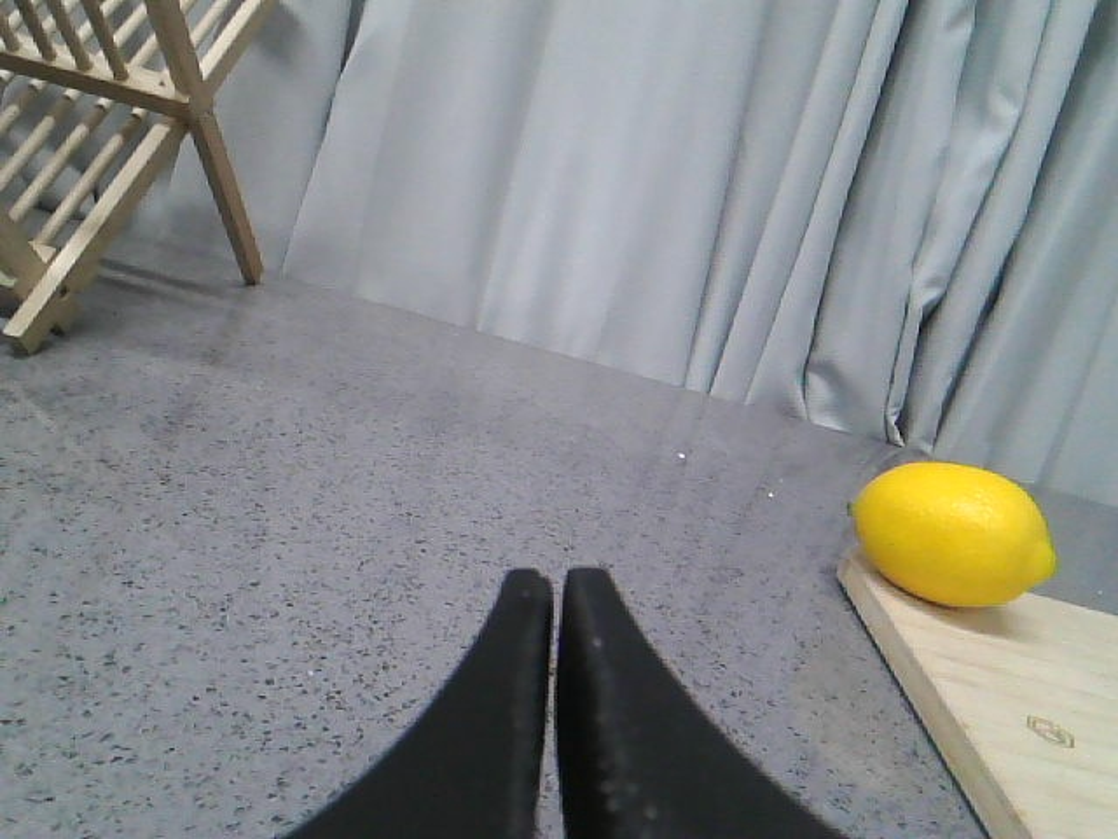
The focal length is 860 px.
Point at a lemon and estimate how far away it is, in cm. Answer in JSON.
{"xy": [949, 532], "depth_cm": 38.5}
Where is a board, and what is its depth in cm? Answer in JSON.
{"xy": [1010, 686], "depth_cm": 35.3}
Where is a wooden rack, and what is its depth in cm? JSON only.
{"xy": [107, 79], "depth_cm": 52.2}
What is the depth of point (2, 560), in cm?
28.8
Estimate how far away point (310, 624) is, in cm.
29.8
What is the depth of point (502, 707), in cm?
7.9
